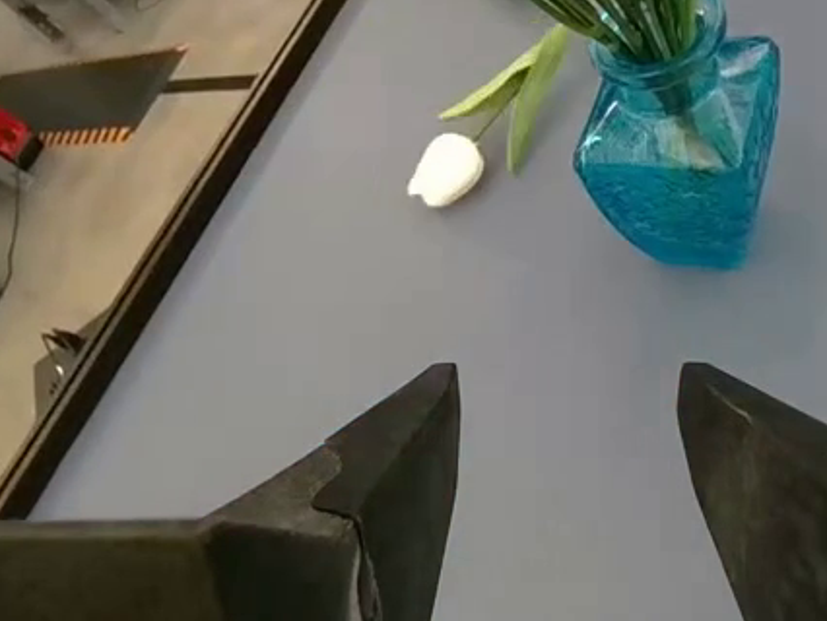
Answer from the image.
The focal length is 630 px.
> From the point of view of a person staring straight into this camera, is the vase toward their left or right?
Left
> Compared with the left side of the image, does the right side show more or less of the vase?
More
